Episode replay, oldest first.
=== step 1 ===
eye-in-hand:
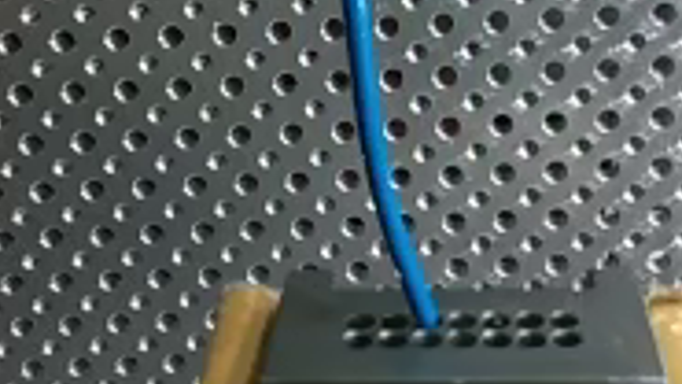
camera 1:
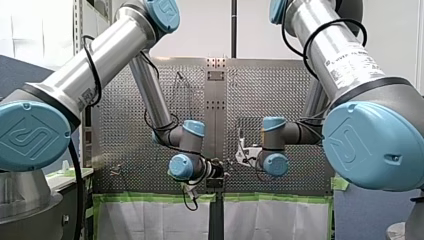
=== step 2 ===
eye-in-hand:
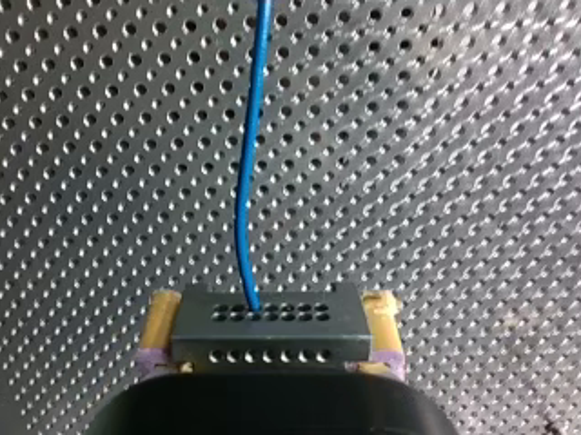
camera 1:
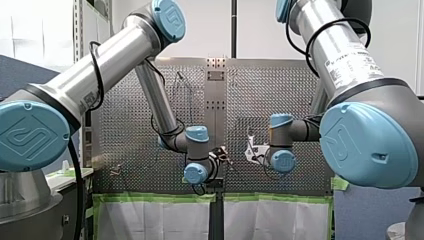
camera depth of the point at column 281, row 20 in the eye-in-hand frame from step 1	0.407 metres
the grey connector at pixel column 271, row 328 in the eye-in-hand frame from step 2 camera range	0.111 metres
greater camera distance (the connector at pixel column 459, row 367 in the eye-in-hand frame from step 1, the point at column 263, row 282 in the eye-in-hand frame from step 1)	the point at column 263, row 282 in the eye-in-hand frame from step 1
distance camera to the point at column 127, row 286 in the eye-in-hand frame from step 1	0.461 metres
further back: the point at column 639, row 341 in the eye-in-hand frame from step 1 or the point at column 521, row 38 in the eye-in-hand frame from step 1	the point at column 521, row 38 in the eye-in-hand frame from step 1
